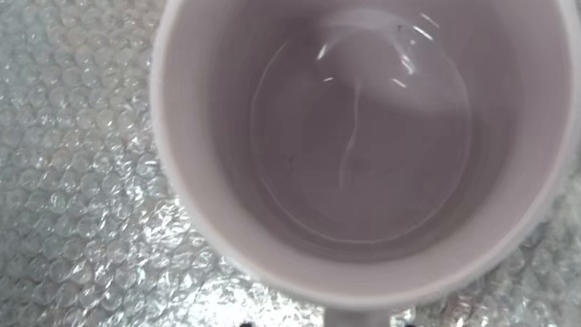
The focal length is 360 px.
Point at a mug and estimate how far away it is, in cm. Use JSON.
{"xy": [370, 53], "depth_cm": 14.0}
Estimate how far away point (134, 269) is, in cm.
16.4
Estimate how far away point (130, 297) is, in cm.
16.2
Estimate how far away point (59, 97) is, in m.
0.175
